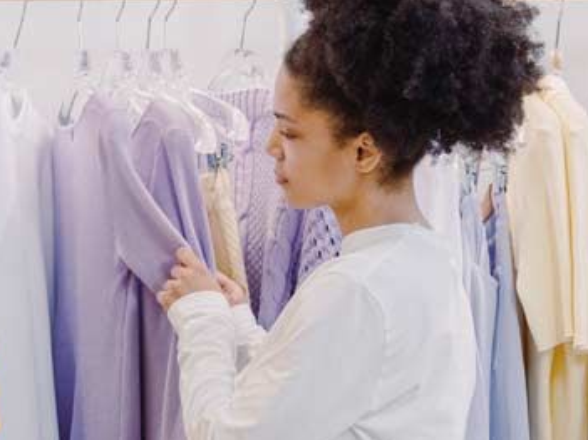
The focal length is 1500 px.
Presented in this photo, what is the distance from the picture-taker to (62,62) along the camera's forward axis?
2.91m

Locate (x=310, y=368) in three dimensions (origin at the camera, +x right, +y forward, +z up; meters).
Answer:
(0.02, 1.59, -0.16)

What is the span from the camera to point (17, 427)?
87.8 inches

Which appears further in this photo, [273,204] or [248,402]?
[273,204]

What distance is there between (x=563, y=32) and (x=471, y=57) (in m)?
1.36

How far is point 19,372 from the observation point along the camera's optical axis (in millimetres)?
2258

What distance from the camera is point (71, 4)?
2911mm

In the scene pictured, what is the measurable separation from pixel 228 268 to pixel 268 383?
660mm

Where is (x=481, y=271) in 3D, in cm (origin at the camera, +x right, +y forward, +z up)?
(28, 231, -8)

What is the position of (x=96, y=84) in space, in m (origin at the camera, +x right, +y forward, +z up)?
(-0.35, 2.69, 0.24)

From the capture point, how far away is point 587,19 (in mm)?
2984

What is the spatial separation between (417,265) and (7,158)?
0.83 m

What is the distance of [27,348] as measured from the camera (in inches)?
89.4

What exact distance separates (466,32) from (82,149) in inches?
32.8

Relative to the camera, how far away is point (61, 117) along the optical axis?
2478 mm

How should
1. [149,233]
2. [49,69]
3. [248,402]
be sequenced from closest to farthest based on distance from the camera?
[248,402] → [149,233] → [49,69]

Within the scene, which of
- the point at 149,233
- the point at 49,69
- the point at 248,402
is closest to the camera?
the point at 248,402

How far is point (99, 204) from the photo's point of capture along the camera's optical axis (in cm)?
229

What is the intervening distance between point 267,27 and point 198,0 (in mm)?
145

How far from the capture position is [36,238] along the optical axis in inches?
90.9

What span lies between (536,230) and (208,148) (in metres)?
0.52

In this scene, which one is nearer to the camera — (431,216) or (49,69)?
(431,216)
